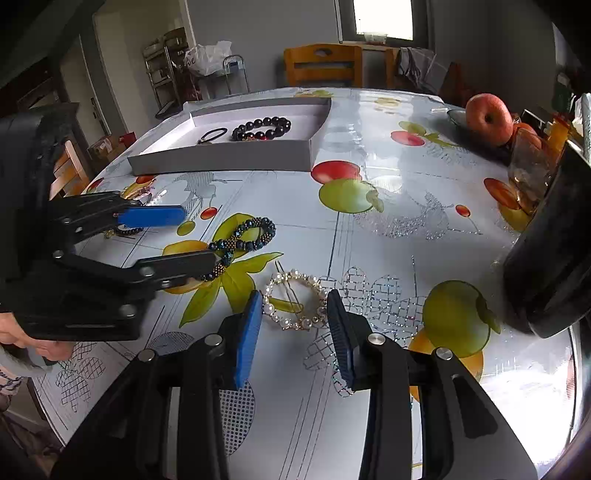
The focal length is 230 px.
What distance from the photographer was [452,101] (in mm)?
735

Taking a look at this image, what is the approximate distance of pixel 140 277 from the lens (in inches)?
3.82

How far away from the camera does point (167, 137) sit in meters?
0.343

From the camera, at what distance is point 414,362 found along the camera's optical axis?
64 millimetres

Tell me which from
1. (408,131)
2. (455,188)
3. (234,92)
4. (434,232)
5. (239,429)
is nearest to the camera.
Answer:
(239,429)

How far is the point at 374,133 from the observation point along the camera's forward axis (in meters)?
0.286

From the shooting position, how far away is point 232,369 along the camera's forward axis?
64 millimetres

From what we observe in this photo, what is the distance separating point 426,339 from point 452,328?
21mm

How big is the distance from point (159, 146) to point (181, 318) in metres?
0.337

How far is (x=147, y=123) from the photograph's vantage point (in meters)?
1.870

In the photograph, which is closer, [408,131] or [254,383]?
[254,383]

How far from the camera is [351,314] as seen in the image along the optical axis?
9.1 centimetres

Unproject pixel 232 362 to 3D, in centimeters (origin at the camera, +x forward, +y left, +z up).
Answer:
(6.6, 2.0, -4.0)

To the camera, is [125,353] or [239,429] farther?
[125,353]

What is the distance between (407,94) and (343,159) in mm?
429

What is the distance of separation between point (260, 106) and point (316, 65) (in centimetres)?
97.6

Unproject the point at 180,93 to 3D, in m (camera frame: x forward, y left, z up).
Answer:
(1.860, 1.213, 1.614)
